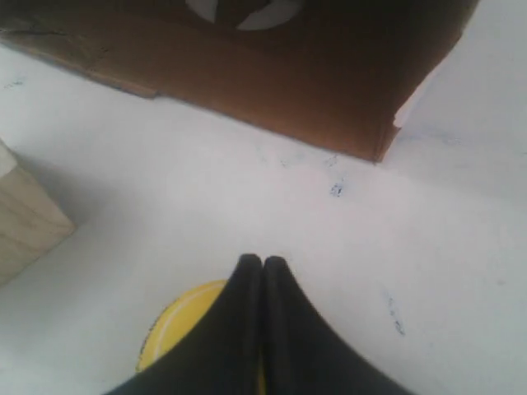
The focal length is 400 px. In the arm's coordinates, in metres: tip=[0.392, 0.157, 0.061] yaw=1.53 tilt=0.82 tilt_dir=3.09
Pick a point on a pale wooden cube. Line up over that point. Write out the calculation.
Pale wooden cube: at (34, 225)
Where the gripper would land: (254, 318)
Gap right in the image ≈ -0.088 m
Gap up in the image ≈ 0.029 m
Image right, in the arm's axes = (cos(yaw), sin(yaw)) = (cos(1.53), sin(1.53)) = (0.041, 0.999)
Image up, in the arm's axes = (-sin(yaw), cos(yaw)) = (-0.999, 0.041)
Move = gap right × image right + gap up × image up = -0.088 × (0.041, 0.999) + 0.029 × (-0.999, 0.041) = (-0.033, -0.087) m
Target = tip + move = (0.392, 0.157) + (-0.033, -0.087) = (0.359, 0.070) m
Length of the move = √((-0.033)² + (-0.087)²) = 0.093 m
Lined up already (within 0.02 m)? 0.093 ≥ 0.02, so no
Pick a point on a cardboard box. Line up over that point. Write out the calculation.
Cardboard box: at (324, 78)
Where the gripper would land: (254, 318)
Gap right in the image ≈ 0.038 m
Gap up in the image ≈ 0.134 m
Image right, in the arm's axes = (cos(yaw), sin(yaw)) = (cos(1.53), sin(1.53)) = (0.041, 0.999)
Image up, in the arm's axes = (-sin(yaw), cos(yaw)) = (-0.999, 0.041)
Move = gap right × image right + gap up × image up = 0.038 × (0.041, 0.999) + 0.134 × (-0.999, 0.041) = (-0.132, 0.043) m
Target = tip + move = (0.392, 0.157) + (-0.132, 0.043) = (0.260, 0.200) m
Length of the move = √((-0.132)² + 0.043²) = 0.139 m
Lined up already (within 0.02 m)? 0.139 ≥ 0.02, so no
